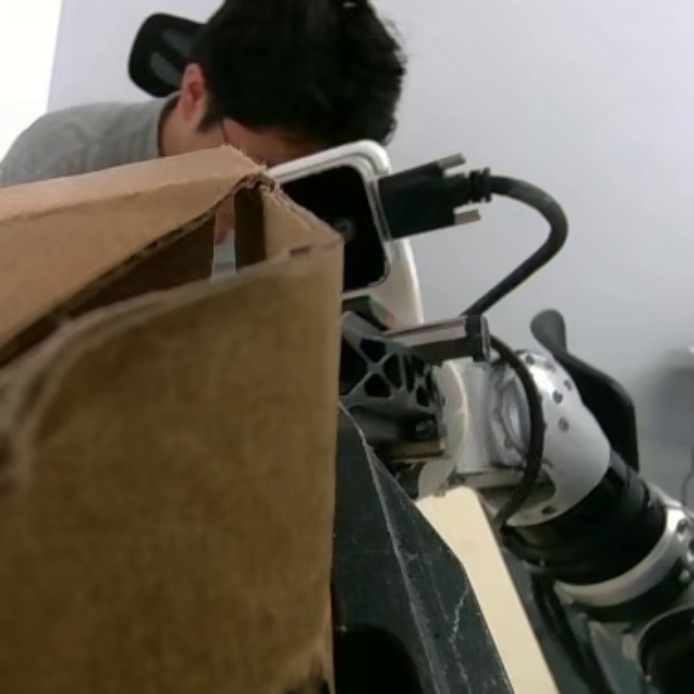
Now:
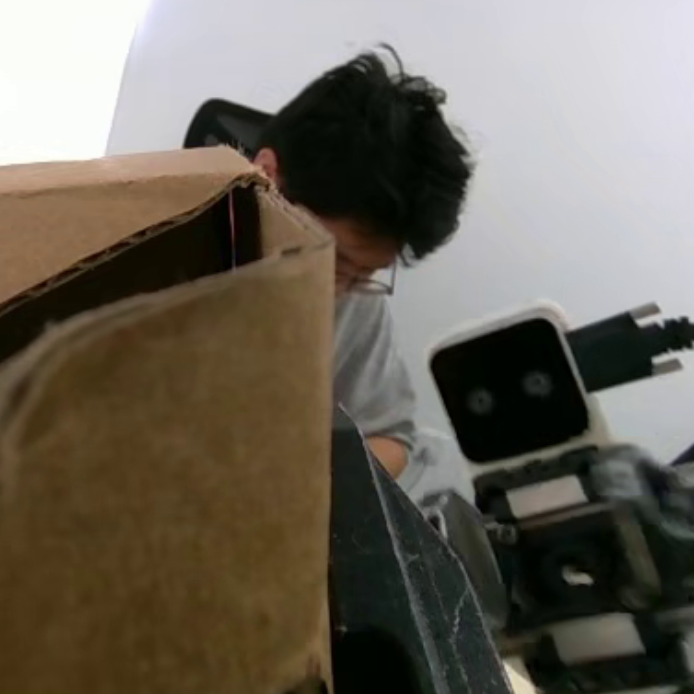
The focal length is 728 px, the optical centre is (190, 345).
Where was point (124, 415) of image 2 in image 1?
on the gripper
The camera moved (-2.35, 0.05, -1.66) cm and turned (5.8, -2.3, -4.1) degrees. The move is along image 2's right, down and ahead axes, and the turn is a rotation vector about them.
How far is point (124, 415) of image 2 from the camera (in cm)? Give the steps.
Same point in image 1: it moves with the camera, so can't triangulate
Depth: about 5.2 cm
